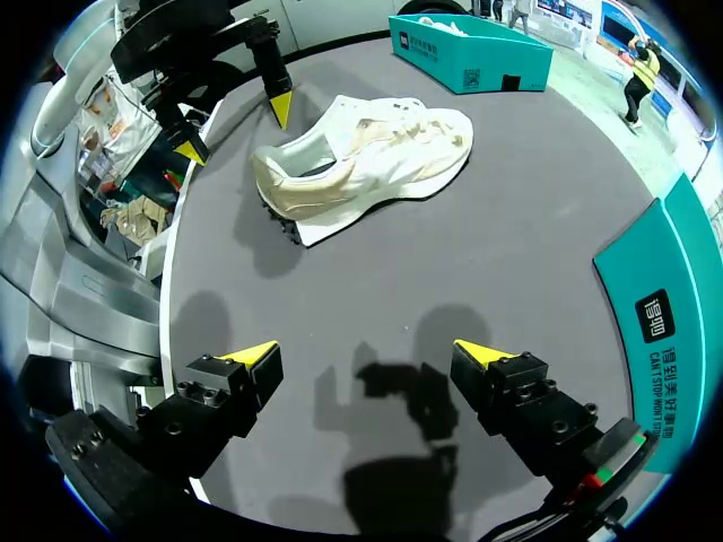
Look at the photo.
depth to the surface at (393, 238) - 27.0 cm.
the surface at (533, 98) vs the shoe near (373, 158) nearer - The shoe near (373, 158).
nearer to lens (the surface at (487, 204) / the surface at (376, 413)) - The surface at (376, 413).
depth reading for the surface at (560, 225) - 23.6 cm.
